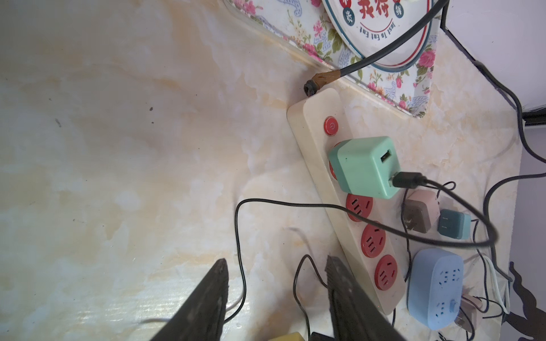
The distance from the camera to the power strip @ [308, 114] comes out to seven inches.
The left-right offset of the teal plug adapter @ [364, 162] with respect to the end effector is three inches right.
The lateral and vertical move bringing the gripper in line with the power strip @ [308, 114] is one inch right and two inches up.
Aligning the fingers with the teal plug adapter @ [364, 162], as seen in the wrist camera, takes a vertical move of one inch up.
